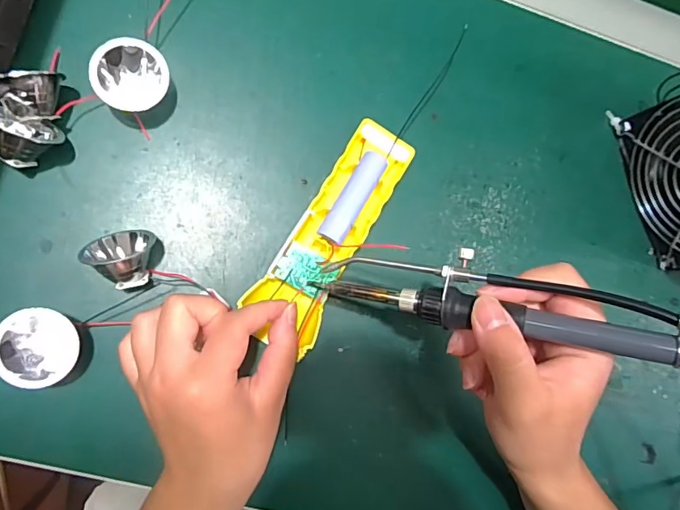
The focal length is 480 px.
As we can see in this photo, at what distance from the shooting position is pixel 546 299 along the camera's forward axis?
0.241 metres

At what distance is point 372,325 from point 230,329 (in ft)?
0.382

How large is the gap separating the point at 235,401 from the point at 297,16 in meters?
0.263

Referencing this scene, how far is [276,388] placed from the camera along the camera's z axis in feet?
0.889

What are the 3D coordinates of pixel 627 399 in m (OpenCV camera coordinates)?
(0.216, 0.109, 0.369)

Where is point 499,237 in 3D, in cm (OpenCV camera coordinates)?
(11.7, -1.3, 35.7)

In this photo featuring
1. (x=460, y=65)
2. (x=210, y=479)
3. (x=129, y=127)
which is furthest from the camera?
(x=460, y=65)

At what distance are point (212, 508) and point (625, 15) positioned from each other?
0.470 m

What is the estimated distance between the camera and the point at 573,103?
0.375 metres

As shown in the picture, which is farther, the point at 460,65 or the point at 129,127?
the point at 460,65

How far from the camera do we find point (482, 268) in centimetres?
35.3

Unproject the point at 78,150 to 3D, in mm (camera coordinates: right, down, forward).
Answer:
(-171, -68, 302)

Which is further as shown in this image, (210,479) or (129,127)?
(129,127)

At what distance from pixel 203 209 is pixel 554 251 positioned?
259 millimetres

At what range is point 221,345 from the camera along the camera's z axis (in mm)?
246

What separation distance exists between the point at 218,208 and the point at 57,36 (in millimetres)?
152

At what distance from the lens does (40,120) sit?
281 mm

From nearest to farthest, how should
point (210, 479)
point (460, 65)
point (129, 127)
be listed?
point (210, 479) → point (129, 127) → point (460, 65)

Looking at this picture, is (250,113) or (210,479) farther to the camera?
(250,113)

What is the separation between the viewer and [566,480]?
0.818 feet

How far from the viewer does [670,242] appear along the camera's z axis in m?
0.361

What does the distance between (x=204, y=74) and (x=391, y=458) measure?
29.2 centimetres

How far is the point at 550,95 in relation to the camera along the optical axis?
0.374m
